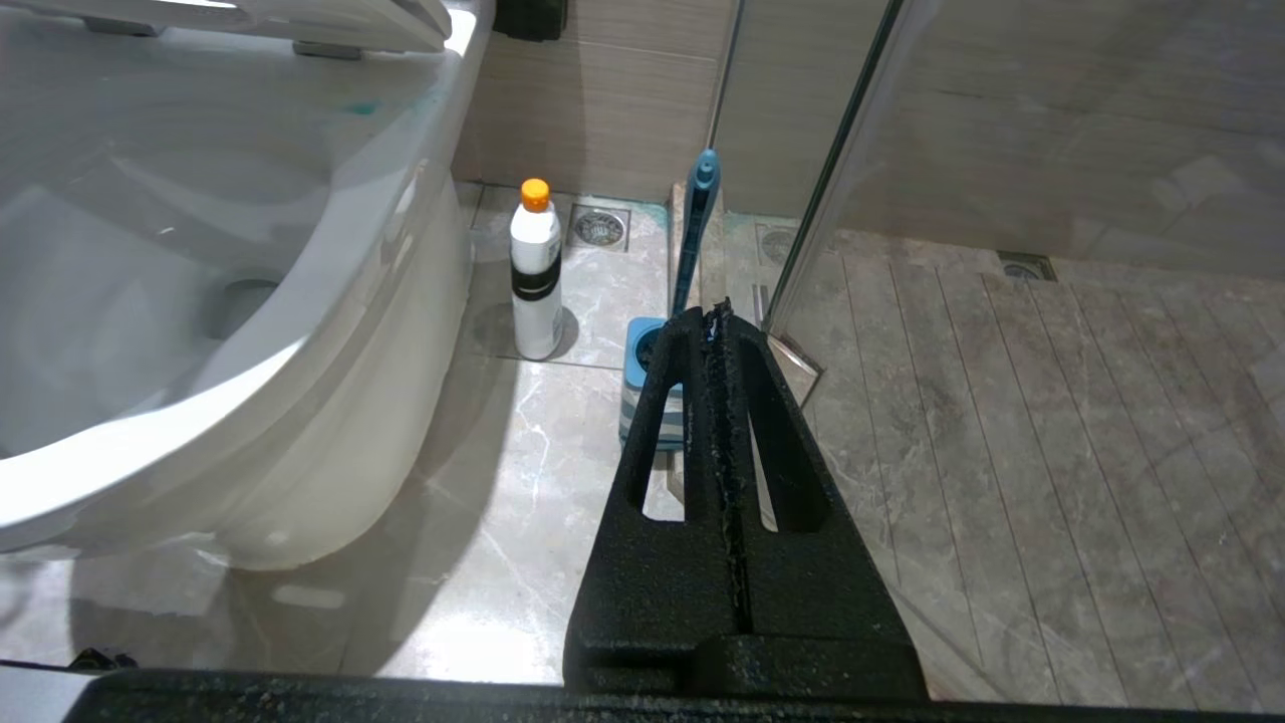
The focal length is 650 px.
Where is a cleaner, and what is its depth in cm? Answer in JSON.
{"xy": [534, 267], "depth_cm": 77.1}
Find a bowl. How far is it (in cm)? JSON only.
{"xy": [300, 331], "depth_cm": 43.2}
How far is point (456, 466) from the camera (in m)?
0.805
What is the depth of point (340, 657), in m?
0.670
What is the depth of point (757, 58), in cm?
87.8
